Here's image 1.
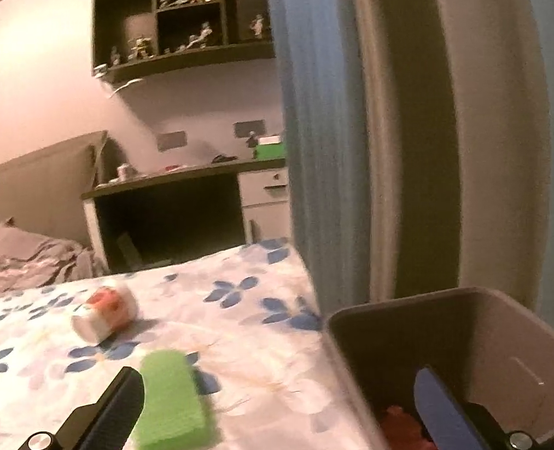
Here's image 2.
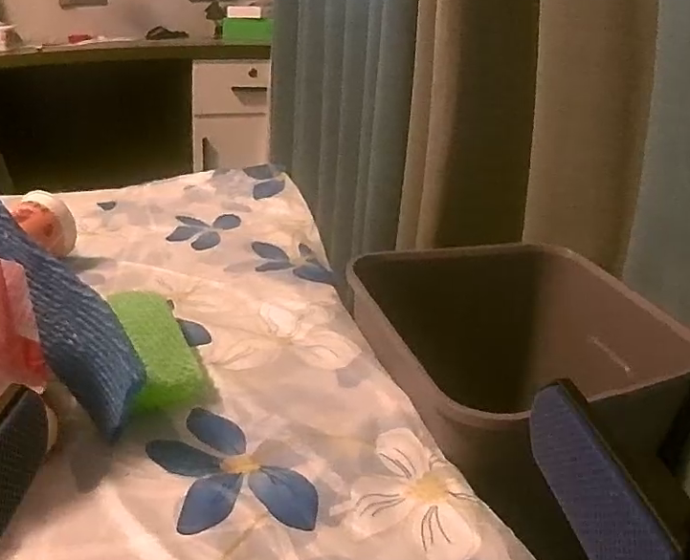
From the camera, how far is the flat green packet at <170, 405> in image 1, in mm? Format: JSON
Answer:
{"answer_mm": 245}
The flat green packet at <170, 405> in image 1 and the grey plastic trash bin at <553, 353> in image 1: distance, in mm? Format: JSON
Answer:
{"answer_mm": 373}
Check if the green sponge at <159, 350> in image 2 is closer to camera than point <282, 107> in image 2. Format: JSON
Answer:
{"answer": true}
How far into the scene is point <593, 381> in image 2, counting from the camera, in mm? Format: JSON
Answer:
{"answer_mm": 485}
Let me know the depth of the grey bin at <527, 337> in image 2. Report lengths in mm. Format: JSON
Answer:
{"answer_mm": 567}
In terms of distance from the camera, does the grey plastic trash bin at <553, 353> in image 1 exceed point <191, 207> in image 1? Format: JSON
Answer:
{"answer": false}
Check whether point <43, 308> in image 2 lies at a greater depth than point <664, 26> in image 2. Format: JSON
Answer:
{"answer": false}
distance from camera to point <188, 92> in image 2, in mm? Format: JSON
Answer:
{"answer_mm": 1491}
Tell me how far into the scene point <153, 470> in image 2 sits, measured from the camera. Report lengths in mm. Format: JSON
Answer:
{"answer_mm": 305}
